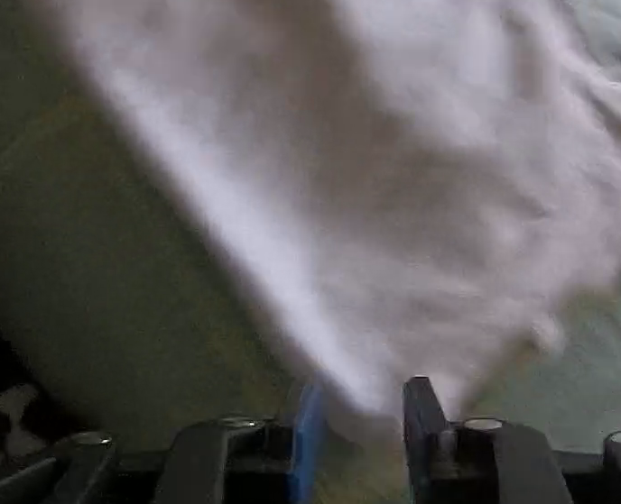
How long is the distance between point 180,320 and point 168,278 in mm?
13

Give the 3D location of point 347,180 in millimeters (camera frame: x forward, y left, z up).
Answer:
(231, -13, 25)

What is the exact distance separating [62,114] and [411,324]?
132 millimetres

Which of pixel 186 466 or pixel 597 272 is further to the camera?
pixel 597 272

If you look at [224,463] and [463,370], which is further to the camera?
[463,370]

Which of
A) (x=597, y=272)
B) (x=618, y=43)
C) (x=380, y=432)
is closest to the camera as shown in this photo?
(x=380, y=432)

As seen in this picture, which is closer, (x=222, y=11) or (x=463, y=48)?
(x=222, y=11)

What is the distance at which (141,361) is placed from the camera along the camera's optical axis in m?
0.19

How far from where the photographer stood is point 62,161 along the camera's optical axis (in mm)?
202

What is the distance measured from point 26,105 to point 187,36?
6.6 cm

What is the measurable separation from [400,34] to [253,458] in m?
0.23

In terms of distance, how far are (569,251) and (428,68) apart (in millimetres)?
97

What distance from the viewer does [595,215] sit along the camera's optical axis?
26.5 centimetres

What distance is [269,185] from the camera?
21.9cm

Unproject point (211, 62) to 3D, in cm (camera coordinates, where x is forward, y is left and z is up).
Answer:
(23.7, 3.7, 6.9)

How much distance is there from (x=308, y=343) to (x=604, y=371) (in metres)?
0.12

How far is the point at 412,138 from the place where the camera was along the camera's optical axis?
0.25 m

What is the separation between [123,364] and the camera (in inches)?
7.53

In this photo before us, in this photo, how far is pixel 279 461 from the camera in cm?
9.6

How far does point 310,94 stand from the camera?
24.5 cm

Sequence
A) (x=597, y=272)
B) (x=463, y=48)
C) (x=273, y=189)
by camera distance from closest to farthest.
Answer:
1. (x=273, y=189)
2. (x=597, y=272)
3. (x=463, y=48)

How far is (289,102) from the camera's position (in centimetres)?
24.0

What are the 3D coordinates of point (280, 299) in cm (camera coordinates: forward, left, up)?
(19.6, 0.9, -1.4)
